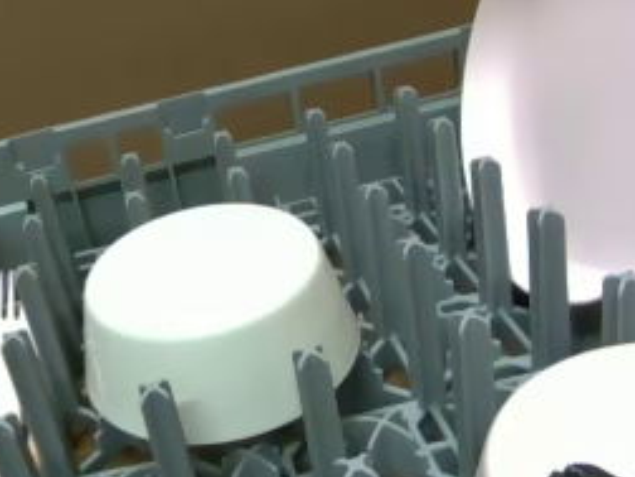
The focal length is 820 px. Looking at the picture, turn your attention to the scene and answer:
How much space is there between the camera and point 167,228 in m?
0.358

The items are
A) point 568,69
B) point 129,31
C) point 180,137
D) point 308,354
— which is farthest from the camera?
point 129,31

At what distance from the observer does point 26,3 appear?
53.7 cm

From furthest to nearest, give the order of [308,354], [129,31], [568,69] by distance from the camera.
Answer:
[129,31]
[568,69]
[308,354]

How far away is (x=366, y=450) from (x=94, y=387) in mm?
110

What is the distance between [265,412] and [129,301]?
0.219 feet

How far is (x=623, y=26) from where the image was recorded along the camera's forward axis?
1.221ft

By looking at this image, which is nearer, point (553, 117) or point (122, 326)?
point (122, 326)

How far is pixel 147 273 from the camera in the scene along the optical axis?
0.327 m

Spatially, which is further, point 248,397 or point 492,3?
point 492,3

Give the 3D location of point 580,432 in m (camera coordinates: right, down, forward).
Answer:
(0.066, 0.050, 0.229)

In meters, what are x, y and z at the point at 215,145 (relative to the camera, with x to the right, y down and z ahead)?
(-0.063, -0.057, 0.495)

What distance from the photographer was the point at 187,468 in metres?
0.277

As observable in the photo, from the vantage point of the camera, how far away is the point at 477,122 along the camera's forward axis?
441mm

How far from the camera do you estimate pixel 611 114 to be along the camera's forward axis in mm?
377

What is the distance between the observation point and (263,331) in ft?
0.980

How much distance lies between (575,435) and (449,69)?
0.377 metres

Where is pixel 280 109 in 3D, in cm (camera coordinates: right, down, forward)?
(-2.6, -8.4, 54.1)

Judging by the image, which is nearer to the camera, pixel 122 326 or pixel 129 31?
pixel 122 326

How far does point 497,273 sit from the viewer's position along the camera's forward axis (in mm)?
402

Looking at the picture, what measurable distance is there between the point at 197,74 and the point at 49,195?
0.174m

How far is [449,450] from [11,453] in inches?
6.63

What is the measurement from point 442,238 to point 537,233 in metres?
0.123
